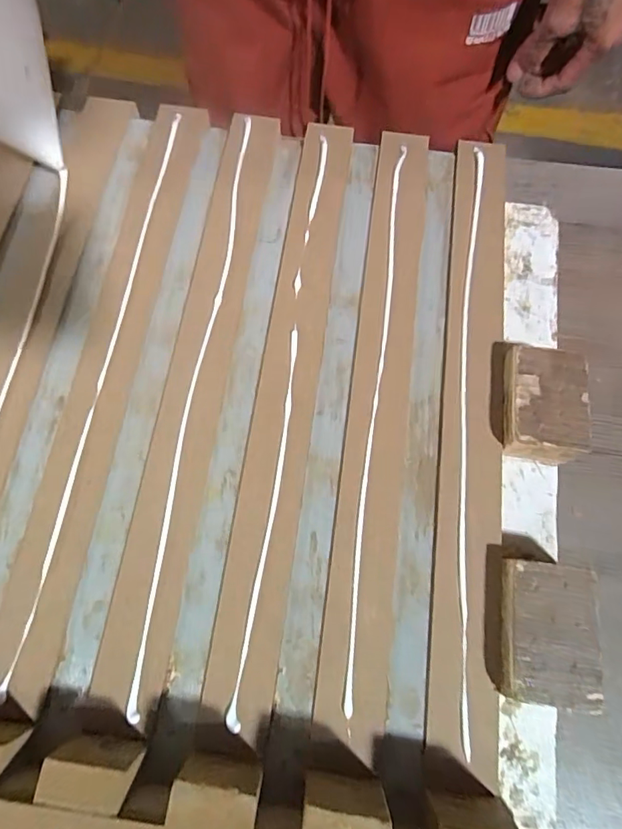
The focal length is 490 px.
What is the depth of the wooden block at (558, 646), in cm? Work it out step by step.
Opposite edges: (552, 564), (551, 707)
Actual size: about 4.1 cm
Size in the image = sqrt((552 - 551)^2 + (707 - 564)^2) = 143 px
Depth = focal length * actual size / size in the image = 490 * 4.1 / 143 = 14.0 cm
